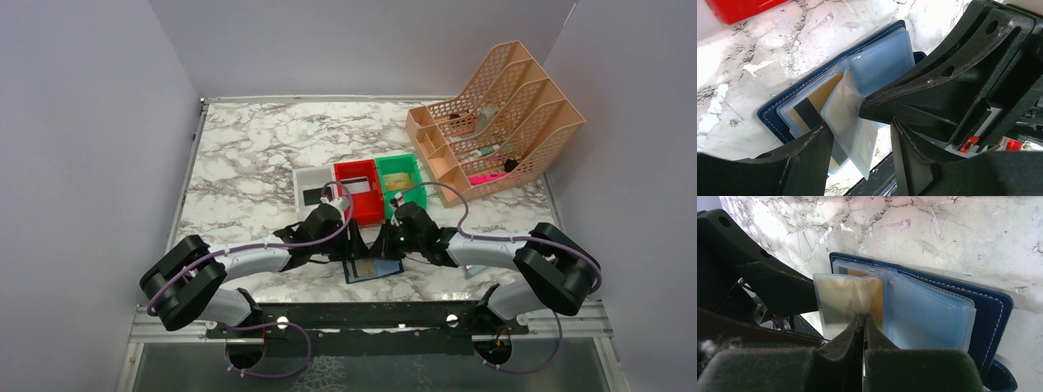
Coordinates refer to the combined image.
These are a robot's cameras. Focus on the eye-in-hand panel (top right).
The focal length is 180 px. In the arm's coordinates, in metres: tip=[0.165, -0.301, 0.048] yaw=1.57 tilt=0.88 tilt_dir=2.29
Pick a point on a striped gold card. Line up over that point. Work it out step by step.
Striped gold card: pixel (821, 96)
Where the gripper would land: (839, 110)
Gap right in the picture ≈ -0.022 m
Gap up in the picture ≈ 0.022 m
Picture right, in the arm's axes = (cos(yaw), sin(yaw)) = (cos(1.57), sin(1.57)) = (0.001, 1.000)
Picture up, in the arm's axes = (-sin(yaw), cos(yaw)) = (-1.000, 0.001)
Move = gap right × picture right + gap up × picture up = -0.022 × (0.001, 1.000) + 0.022 × (-1.000, 0.001) = (-0.022, -0.022) m
Goal = tip + move = (0.165, -0.301) + (-0.022, -0.022) = (0.143, -0.323) m
Distance to move = √((-0.022)² + (-0.022)²) = 0.031 m
Lined up before the move (within 0.02 m)? 0.031 ≥ 0.02, so no
